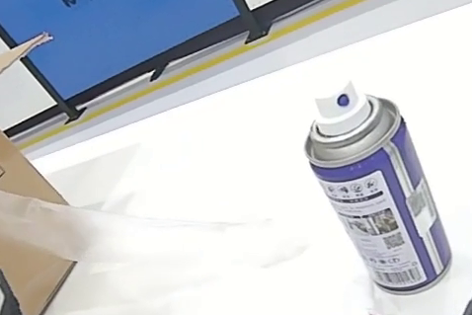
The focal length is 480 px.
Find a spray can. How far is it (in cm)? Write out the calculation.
Position in the image: (361, 154)
Edges: (336, 211), (420, 169)
Span in the image = √((420 - 336)² + (211 - 169)²) = 94 px
Actual span ≈ 4.0 cm
Depth = focal length · actual span / span in the image = 480 · 4.0 / 94 = 20.4 cm
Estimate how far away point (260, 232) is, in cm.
34.4
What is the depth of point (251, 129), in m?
0.461
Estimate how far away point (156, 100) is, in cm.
264.1
